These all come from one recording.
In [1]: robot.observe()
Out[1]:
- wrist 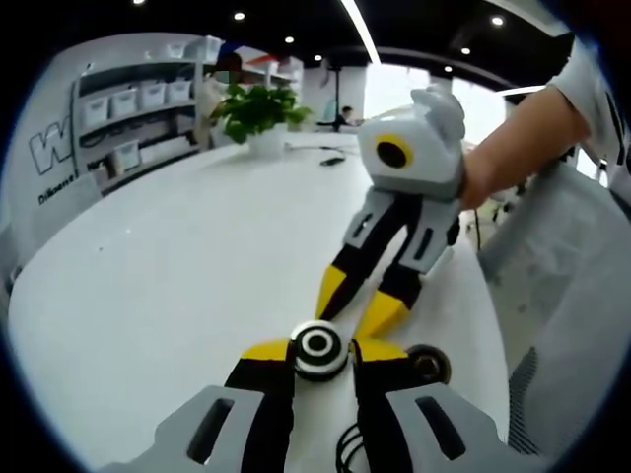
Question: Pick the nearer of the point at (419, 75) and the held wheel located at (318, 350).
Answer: The held wheel located at (318, 350).

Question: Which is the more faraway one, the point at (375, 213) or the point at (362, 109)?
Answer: The point at (362, 109).

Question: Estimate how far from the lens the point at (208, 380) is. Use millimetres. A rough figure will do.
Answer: Around 110 mm.

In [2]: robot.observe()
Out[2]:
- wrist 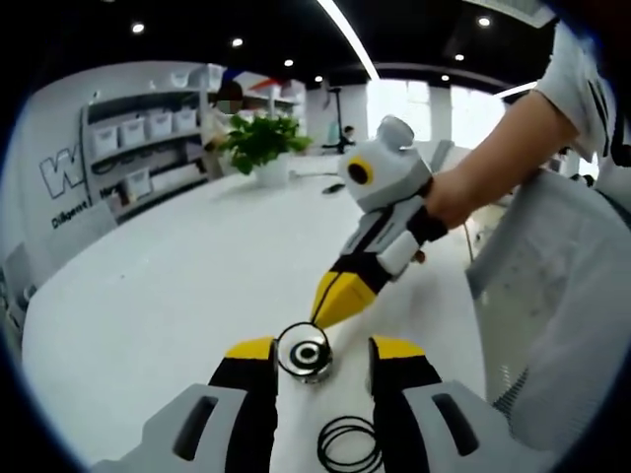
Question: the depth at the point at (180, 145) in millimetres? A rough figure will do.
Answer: Around 2055 mm.

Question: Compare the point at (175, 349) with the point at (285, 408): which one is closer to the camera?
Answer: The point at (285, 408).

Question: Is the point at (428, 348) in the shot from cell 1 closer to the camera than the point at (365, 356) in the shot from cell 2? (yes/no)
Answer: Yes.

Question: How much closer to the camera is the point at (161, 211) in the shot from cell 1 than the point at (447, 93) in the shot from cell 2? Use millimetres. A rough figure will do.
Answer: 3021 mm.

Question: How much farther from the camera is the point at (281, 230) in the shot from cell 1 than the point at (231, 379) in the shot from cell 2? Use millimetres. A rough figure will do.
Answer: 216 mm.

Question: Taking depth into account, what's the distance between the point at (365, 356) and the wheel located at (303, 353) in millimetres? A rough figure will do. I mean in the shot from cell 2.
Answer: Around 58 mm.

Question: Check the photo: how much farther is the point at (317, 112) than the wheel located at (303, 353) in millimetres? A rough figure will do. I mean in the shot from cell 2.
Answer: Around 4030 mm.

